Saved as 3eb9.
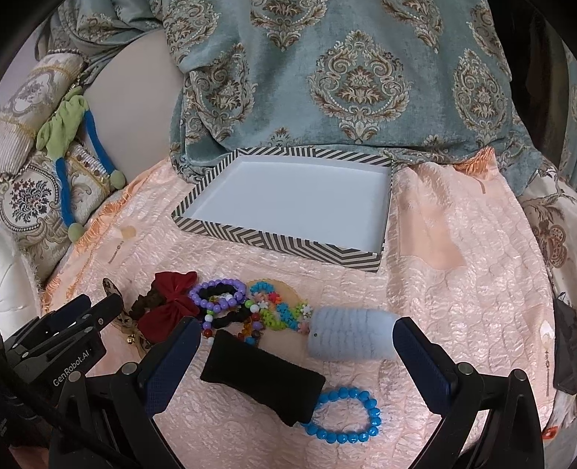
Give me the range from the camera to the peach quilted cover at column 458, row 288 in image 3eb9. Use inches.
Approximately 8.1 in.
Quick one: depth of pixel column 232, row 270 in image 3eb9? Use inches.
Approximately 11.4 in.
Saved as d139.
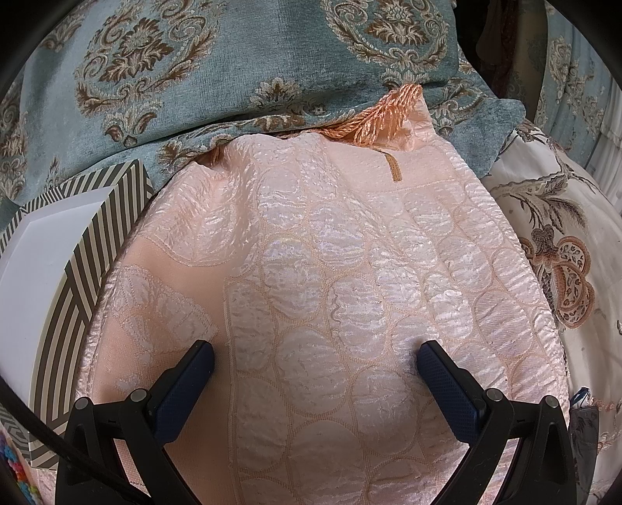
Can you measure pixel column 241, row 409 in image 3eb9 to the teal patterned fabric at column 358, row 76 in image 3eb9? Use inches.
Approximately 22.3 in.
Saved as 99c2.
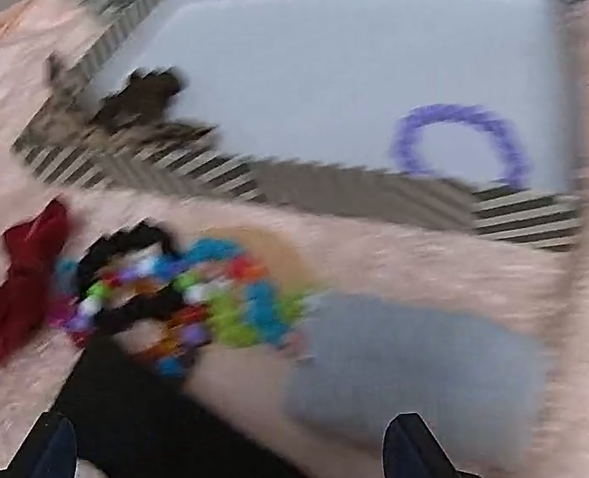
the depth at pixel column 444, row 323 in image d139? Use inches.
Approximately 4.3 in.
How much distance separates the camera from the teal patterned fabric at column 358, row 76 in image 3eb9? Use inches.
Approximately 14.8 in.
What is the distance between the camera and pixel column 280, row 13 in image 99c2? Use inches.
Approximately 15.2 in.
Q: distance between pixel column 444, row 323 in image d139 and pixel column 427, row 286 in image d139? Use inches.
Approximately 0.9 in.
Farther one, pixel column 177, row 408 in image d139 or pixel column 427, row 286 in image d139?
Pixel column 427, row 286 in image d139.
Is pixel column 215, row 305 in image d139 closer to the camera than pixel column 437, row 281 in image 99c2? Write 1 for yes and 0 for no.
1
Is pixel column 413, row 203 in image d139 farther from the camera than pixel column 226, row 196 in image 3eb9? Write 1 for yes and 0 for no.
0
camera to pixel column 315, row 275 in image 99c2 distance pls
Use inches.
Approximately 9.2 in.
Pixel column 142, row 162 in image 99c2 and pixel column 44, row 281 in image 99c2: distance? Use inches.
Approximately 3.2 in.
